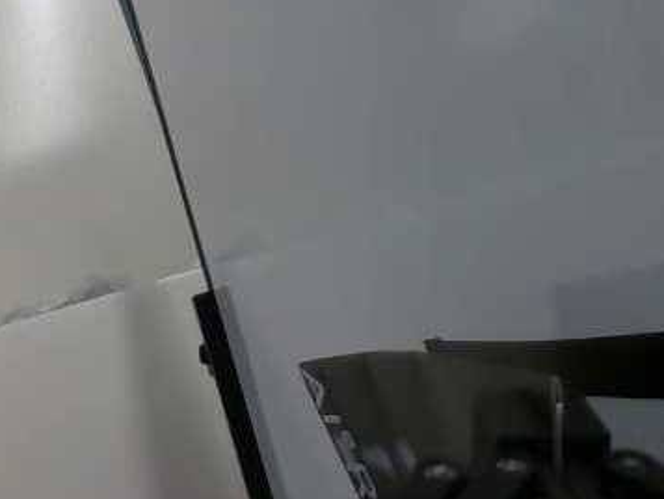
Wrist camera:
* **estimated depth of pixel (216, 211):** 0.797 metres
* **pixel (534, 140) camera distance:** 0.309 metres
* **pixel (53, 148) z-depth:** 1.320 metres
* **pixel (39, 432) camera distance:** 1.050 metres
